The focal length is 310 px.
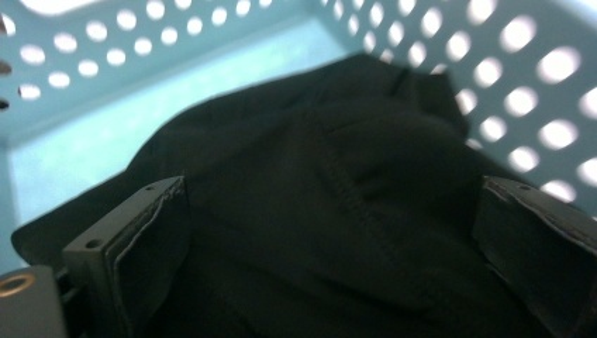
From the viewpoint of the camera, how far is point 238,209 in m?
0.121

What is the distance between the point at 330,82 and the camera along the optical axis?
0.162 meters

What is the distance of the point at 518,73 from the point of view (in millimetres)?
101

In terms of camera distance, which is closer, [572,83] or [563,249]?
[563,249]

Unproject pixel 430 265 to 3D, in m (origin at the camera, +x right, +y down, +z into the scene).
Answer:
(0.041, 0.030, 0.094)

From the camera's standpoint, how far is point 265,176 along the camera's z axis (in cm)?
13.0

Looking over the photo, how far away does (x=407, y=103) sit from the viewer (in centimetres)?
12.4

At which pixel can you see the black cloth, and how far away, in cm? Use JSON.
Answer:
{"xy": [338, 211], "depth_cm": 11.4}

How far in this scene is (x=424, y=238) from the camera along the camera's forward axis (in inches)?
3.89

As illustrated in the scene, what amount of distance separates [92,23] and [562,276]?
0.193 metres

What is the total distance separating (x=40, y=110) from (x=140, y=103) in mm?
48

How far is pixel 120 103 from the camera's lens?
171 millimetres

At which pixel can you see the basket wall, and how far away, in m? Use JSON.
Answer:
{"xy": [493, 48], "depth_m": 0.104}

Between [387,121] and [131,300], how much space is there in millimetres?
105

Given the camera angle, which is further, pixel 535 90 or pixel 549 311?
pixel 535 90

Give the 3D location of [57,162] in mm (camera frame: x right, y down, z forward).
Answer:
(-125, -3, 156)

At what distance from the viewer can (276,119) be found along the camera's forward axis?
147 mm

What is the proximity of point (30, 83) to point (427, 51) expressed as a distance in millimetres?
182

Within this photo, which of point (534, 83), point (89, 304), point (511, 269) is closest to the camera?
point (89, 304)
